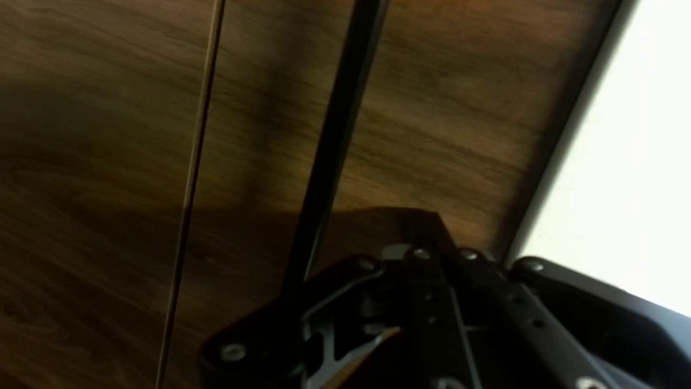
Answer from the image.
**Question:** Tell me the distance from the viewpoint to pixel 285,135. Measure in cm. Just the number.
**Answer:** 18.4

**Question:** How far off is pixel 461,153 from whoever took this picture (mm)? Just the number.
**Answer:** 164

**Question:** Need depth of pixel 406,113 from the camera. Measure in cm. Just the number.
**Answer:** 16.6

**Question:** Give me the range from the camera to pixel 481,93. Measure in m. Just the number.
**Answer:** 0.157

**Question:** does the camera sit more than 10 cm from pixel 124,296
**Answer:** Yep

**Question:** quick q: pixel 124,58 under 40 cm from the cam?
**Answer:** Yep

